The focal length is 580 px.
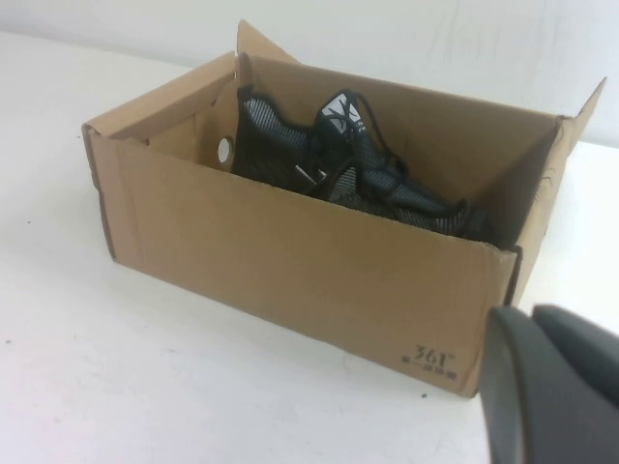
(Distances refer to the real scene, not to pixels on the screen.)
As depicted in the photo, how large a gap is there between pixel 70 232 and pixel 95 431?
9.19 inches

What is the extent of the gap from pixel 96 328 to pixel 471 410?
279 mm

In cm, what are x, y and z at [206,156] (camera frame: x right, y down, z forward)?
(-9.6, -8.3, 58.7)

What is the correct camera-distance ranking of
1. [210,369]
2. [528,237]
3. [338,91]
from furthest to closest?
1. [338,91]
2. [210,369]
3. [528,237]

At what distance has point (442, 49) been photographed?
749 mm

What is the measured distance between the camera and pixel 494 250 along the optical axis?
1.075 ft

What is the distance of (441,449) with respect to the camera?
0.368m

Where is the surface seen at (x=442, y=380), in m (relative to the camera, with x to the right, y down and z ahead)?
(0.097, 0.098, 0.403)

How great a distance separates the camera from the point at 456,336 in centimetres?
37.5

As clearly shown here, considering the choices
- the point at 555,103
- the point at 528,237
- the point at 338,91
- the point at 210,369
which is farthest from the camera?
the point at 555,103

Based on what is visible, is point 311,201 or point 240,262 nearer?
point 311,201

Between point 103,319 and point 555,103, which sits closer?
point 103,319

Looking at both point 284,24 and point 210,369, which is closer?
point 210,369

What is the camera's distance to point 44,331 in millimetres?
441

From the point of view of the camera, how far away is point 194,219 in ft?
1.419

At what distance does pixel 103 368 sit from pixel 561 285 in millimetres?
379

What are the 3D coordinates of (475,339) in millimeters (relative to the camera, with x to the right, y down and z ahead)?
(110, 64, 368)

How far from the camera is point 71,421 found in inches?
14.78

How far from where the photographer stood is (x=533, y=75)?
72.3cm

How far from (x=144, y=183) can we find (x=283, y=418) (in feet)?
0.652

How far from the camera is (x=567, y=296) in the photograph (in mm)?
493

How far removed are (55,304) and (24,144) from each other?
0.307 m

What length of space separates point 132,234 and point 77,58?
0.584 m
